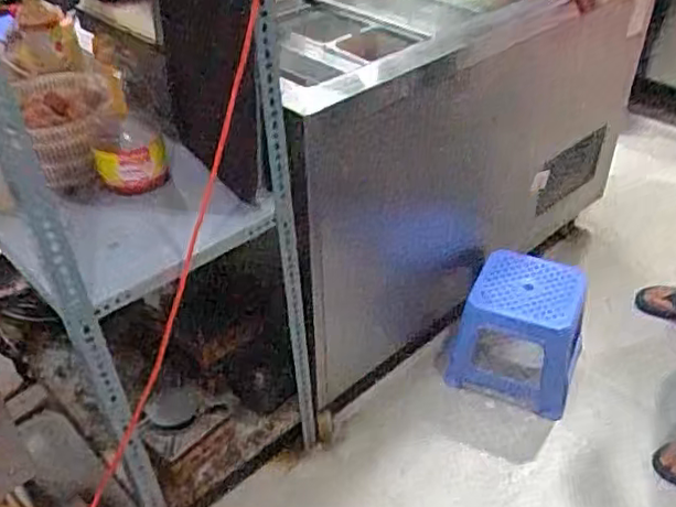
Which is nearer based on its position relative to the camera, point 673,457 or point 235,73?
point 235,73

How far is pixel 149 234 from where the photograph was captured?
112.1cm

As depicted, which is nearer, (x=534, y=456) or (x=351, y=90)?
(x=351, y=90)

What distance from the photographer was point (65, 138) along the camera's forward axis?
1.18 m

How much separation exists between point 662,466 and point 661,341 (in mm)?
359

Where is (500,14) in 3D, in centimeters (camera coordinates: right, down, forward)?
(33.1, -48.8, 142.6)

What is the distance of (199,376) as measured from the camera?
1.50 meters

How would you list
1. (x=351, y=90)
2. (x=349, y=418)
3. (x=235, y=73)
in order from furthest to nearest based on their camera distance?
1. (x=349, y=418)
2. (x=351, y=90)
3. (x=235, y=73)

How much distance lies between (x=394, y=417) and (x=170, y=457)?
21.42 inches

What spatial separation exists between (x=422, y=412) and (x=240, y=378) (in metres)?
0.45

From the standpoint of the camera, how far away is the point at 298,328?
151.4 centimetres

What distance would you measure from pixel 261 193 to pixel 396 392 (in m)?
0.66

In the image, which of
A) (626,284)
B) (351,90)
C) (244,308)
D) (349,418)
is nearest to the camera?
(351,90)

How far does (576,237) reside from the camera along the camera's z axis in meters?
2.21

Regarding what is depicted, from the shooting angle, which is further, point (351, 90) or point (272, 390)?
point (272, 390)

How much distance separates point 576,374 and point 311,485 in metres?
0.71

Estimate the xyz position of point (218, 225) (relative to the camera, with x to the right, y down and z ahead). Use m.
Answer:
(-0.192, -0.045, 1.117)

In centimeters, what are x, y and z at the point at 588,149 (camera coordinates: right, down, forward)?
(72.6, -30.2, 203.0)

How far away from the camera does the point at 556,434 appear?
5.279 feet

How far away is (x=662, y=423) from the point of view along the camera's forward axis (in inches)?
61.82

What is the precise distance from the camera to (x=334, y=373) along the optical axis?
160.8 cm

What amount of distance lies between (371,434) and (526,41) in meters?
0.94

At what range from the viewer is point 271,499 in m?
1.49
